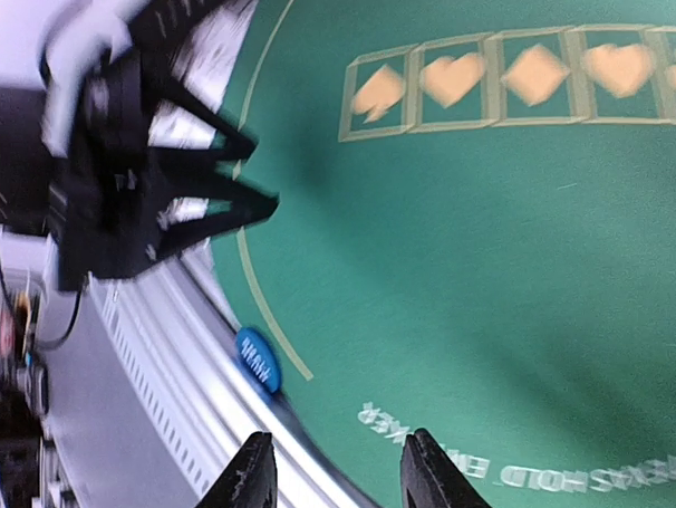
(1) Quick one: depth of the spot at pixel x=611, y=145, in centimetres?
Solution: roughly 13.5 cm
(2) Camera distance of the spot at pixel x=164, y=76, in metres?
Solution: roughly 0.146 m
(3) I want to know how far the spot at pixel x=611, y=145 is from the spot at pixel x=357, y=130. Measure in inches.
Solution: roughly 5.4 in
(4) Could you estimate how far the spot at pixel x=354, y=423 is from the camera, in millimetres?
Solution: roughly 191 mm
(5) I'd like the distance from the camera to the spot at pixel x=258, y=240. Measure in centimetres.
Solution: roughly 24.6 cm
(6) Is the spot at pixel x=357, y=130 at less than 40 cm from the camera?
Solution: yes
